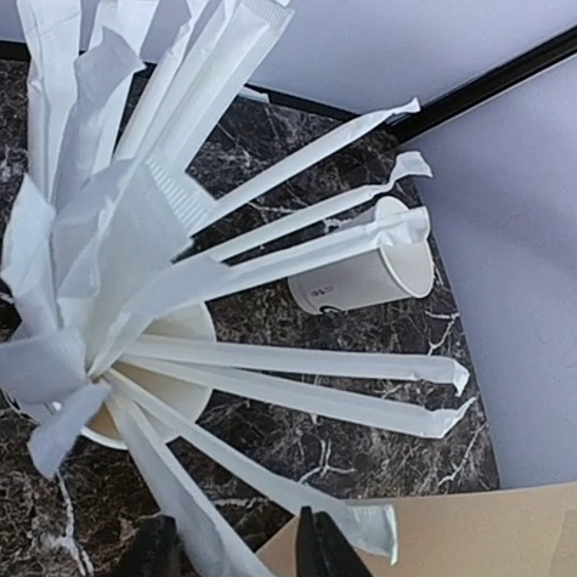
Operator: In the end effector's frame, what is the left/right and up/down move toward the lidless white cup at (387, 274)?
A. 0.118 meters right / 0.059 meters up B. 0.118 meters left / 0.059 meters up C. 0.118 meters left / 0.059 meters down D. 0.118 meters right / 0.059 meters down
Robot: D.
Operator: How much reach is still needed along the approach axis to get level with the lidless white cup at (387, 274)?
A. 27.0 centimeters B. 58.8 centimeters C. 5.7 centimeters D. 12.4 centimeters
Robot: A.
